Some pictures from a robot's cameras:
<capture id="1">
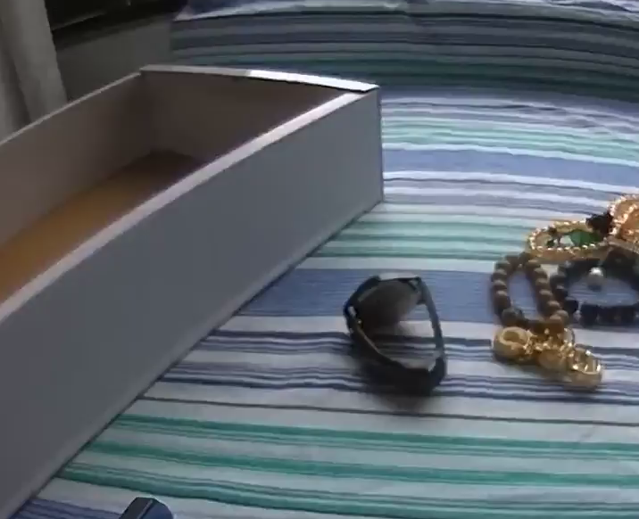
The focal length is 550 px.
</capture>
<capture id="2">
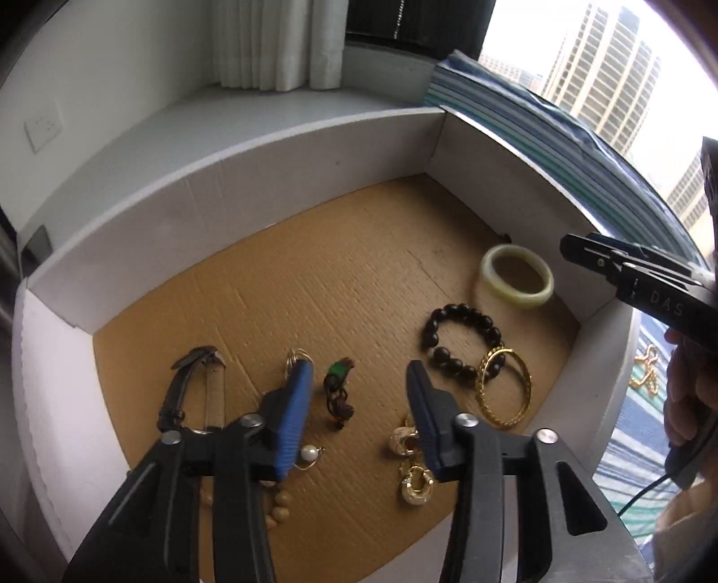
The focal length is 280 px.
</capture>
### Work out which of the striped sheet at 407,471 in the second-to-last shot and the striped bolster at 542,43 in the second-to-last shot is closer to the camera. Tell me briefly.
The striped sheet.

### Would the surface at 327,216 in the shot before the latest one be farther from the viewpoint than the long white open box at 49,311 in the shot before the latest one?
yep

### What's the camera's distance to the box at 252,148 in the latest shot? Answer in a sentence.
It's roughly 17.4 centimetres from the lens.

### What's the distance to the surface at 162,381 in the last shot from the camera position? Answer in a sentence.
That's 16.7 centimetres.

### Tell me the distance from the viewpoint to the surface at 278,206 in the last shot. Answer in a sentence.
Its depth is about 24.1 centimetres.

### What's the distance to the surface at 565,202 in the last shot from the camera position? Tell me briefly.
About 20.4 centimetres.

